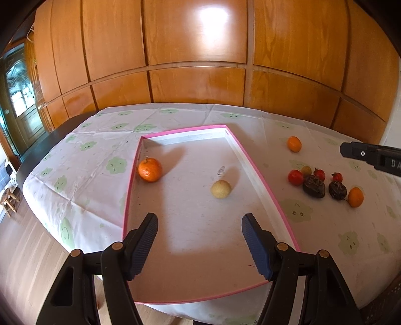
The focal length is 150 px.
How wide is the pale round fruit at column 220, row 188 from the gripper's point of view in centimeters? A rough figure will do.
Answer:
Approx. 3 cm.
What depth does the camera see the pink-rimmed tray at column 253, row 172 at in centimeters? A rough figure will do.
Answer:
Approx. 23 cm.
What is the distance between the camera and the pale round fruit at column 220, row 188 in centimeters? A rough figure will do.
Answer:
Approx. 21 cm.
